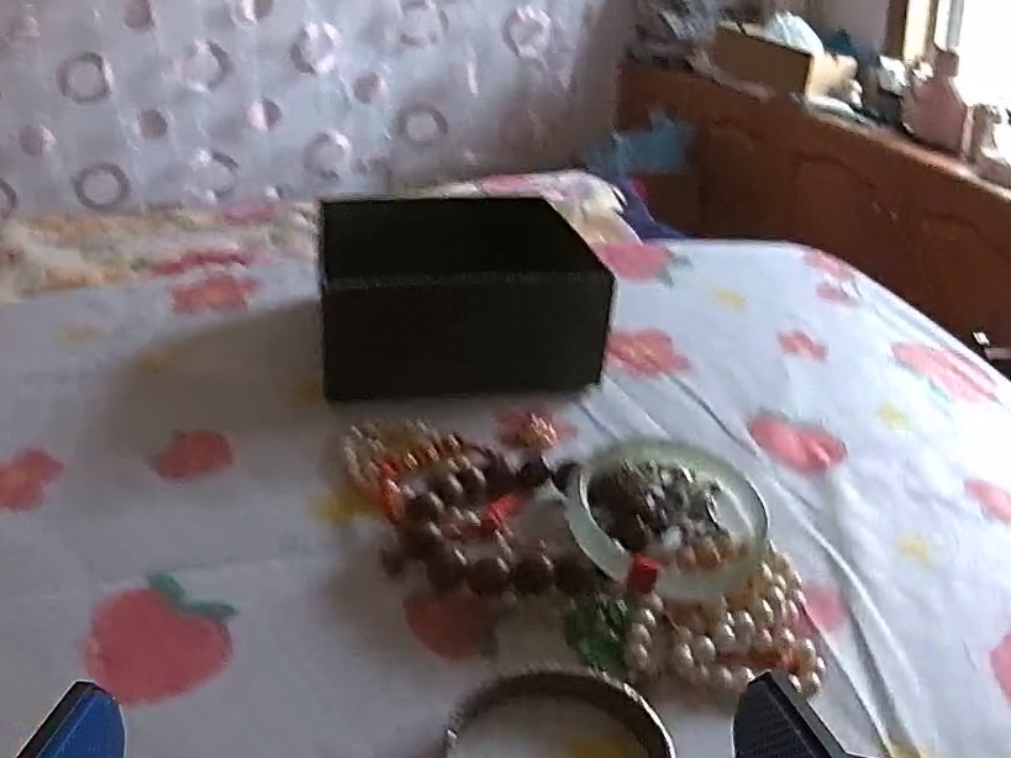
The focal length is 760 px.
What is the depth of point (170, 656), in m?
0.22
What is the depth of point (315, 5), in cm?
177.9
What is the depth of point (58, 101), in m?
1.71
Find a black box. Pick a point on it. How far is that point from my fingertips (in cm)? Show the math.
Where the fingertips would meet: at (428, 668), depth ~ 13.1 cm
Black box: at (441, 296), depth ~ 30.7 cm
Forward = object depth - fingertip depth = 30.7 - 13.1 = 17.6 cm
Right of the fingertips ~ 0.5 cm
Down from the fingertips ~ -10.6 cm
Total distance = sqrt(forward**2 + right**2 + down**2) = sqrt(17.6**2 + 0.5**2 + (-10.6)**2) = 20.6 cm
